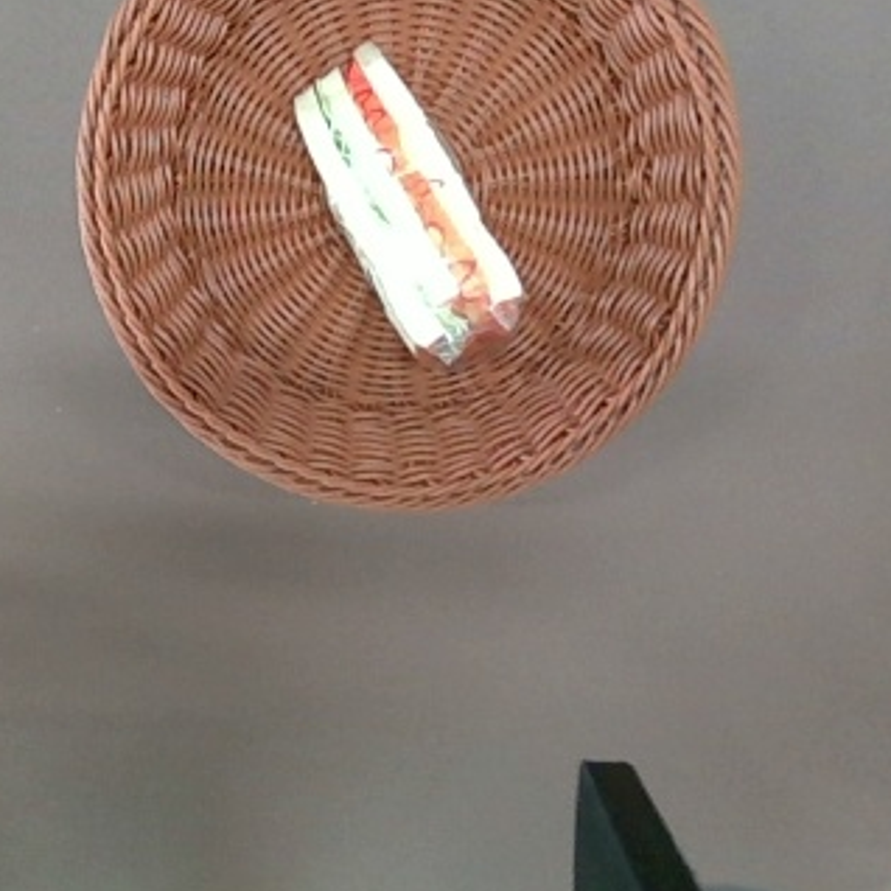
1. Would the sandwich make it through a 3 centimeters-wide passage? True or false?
False
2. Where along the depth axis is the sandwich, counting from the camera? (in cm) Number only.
44.3
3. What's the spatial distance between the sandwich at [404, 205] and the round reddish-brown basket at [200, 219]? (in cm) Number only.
12.6
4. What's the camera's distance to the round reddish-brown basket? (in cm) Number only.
52.6
